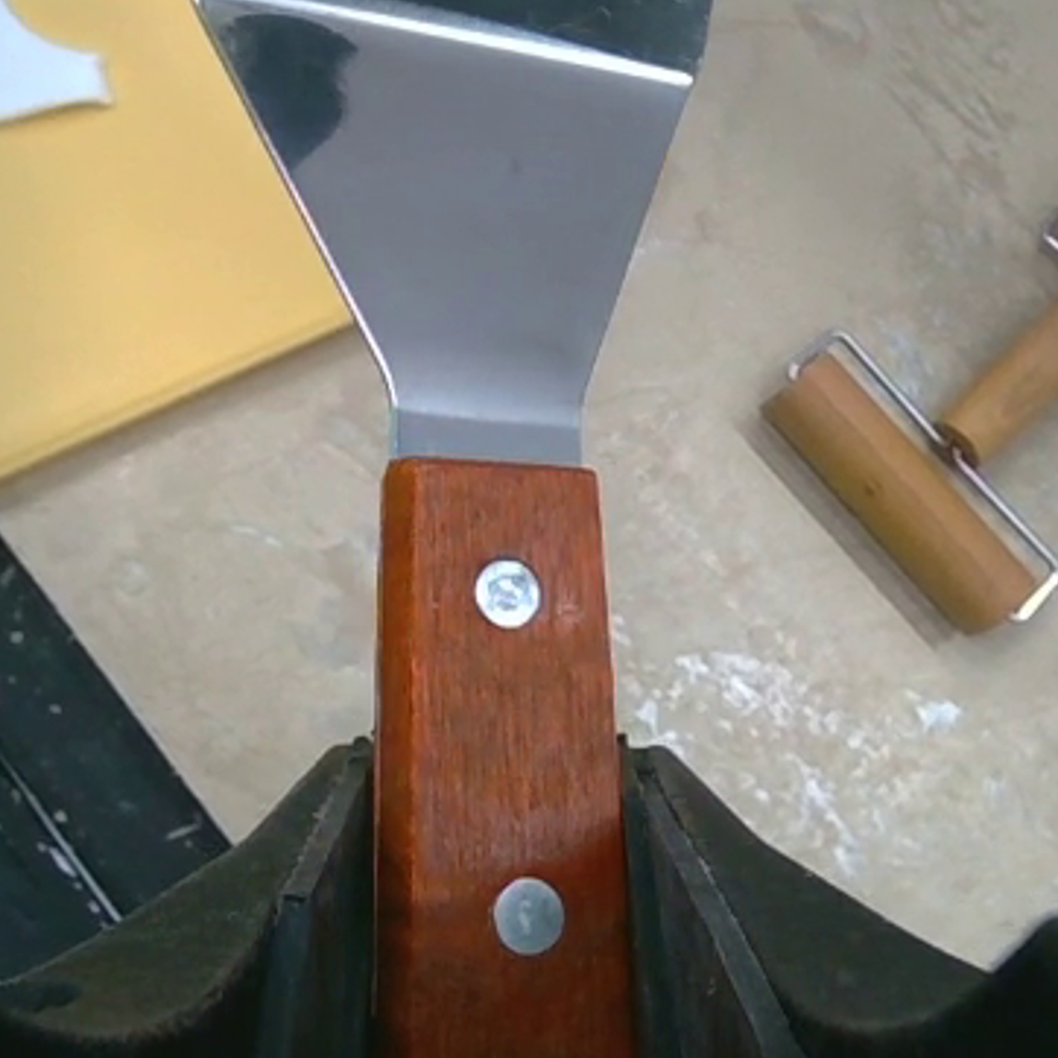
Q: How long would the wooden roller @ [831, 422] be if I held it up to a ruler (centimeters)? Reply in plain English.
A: Judging from the image, the wooden roller @ [831, 422] is about 10.3 cm long.
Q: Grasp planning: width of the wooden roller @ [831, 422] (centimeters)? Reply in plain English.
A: The span of the wooden roller @ [831, 422] from edge to edge is 3.2 cm.
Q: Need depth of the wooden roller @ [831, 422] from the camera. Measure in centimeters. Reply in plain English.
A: The wooden roller @ [831, 422] appears at a camera distance of 41.7 cm.
